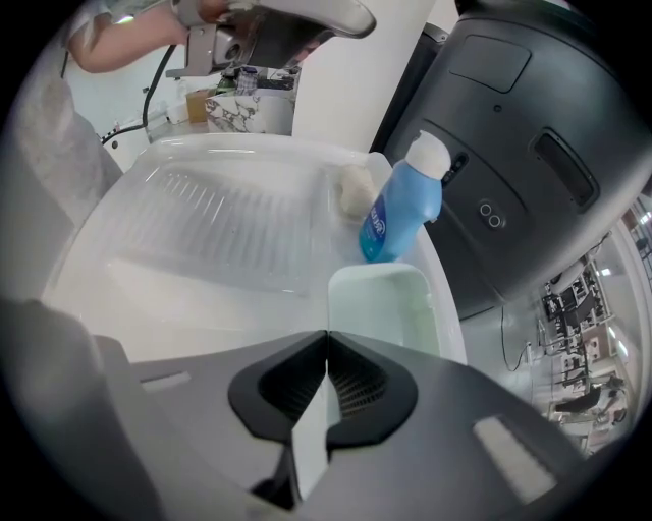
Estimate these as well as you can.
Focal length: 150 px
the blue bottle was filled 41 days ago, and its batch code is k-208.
Q: Could you estimate how far the blue bottle near [398, 209] is from the camera?
A: In this image, the depth of the blue bottle near [398, 209] is roughly 105 mm.
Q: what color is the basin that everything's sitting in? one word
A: white
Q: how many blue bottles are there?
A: just one
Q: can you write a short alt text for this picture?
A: a robot gripper reaches toward a white basin with a blue bottle and a pale green container in it.
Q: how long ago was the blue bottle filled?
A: 41 days ago
